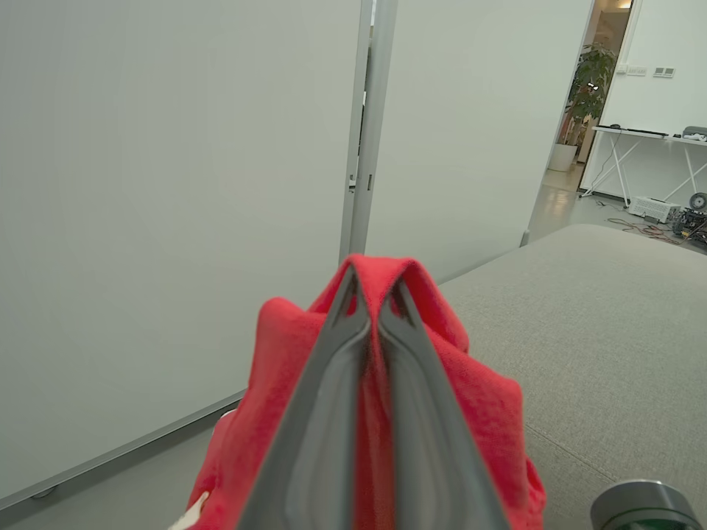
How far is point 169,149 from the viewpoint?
479mm

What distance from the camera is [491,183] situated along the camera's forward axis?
1.119 metres

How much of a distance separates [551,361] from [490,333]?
0.083 meters

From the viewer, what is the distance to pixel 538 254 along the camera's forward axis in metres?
0.819

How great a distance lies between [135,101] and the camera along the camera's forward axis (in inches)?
16.86

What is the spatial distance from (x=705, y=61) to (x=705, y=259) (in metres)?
3.140

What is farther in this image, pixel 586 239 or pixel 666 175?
pixel 666 175

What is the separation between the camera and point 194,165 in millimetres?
510

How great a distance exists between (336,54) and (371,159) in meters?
0.214

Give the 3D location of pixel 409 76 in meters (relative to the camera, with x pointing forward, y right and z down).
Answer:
(0.718, 0.115, -0.389)

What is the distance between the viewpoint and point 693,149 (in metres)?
2.910

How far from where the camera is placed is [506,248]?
138.9 centimetres

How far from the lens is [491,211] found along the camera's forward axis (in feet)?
3.902

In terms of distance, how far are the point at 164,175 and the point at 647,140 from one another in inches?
167.71

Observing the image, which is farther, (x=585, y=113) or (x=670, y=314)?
(x=585, y=113)

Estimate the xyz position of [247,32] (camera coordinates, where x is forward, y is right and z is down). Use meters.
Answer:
(0.484, -0.148, -0.323)

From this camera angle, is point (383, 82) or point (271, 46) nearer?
point (271, 46)
